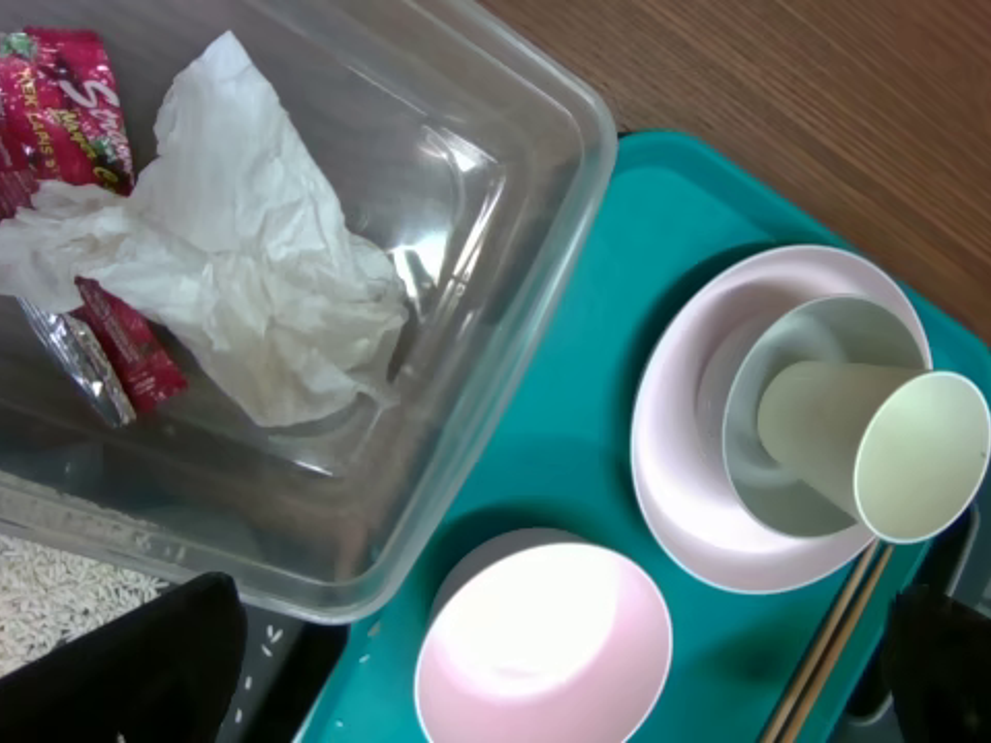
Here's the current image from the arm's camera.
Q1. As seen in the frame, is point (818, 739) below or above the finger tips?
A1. below

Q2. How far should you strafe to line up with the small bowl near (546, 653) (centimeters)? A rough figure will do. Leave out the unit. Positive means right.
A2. -1

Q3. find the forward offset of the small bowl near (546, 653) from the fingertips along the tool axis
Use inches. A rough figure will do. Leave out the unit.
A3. 7

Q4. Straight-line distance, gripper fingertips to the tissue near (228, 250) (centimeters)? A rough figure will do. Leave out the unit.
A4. 20

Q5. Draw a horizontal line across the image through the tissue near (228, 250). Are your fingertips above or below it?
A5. below

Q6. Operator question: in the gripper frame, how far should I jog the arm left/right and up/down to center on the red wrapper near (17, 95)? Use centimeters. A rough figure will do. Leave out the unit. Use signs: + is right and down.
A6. [-18, -6]

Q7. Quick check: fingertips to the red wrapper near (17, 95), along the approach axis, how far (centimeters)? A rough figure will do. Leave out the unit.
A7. 16

